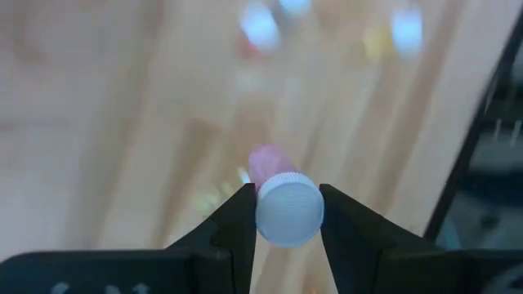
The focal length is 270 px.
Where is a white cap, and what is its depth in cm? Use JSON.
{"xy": [291, 205], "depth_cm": 8.8}
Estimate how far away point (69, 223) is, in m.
0.264
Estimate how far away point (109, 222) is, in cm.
27.1
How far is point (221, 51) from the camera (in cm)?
26.1
